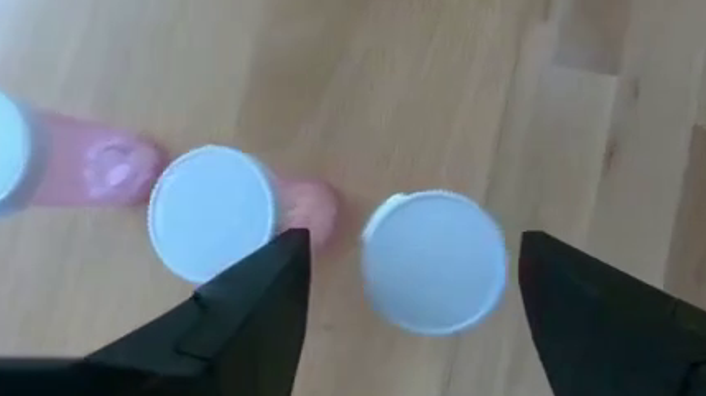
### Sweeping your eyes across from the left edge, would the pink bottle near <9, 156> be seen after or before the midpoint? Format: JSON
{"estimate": "before"}

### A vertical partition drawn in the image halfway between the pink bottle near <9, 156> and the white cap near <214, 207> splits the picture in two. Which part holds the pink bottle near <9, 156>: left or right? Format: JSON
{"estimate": "left"}

